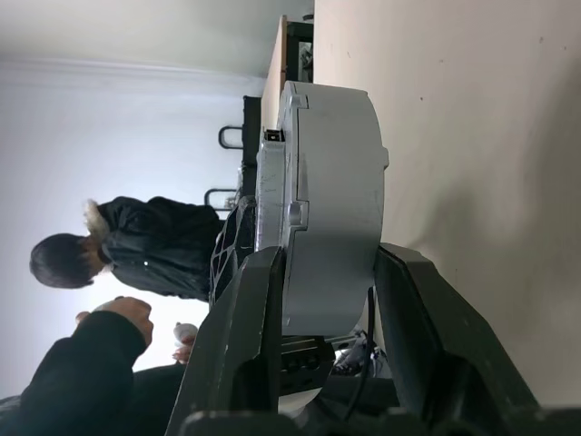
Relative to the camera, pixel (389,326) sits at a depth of 8 cm.
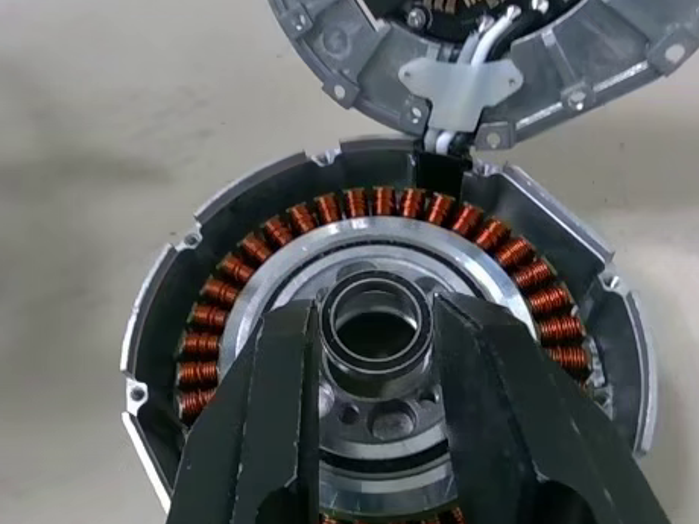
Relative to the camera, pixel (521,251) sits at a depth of 12 cm.
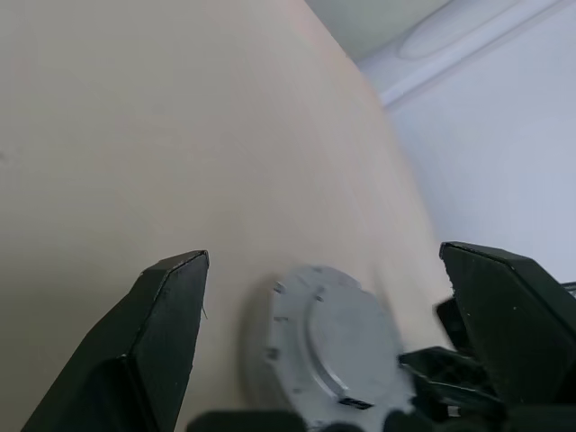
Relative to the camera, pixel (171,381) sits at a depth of 7 cm.
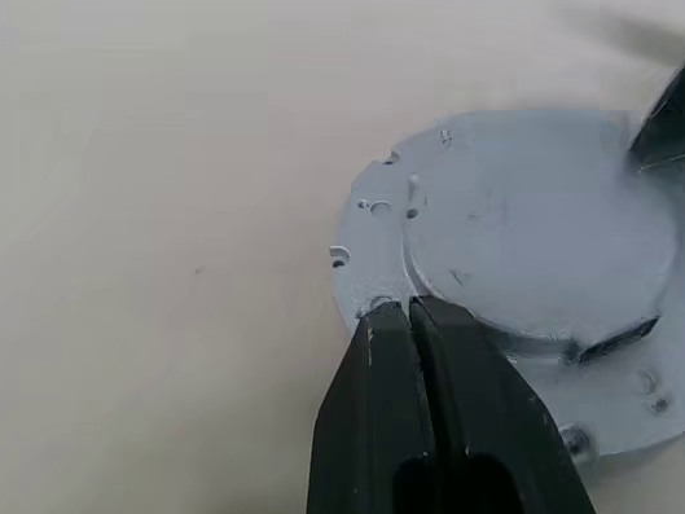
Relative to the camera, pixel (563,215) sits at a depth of 11 cm.
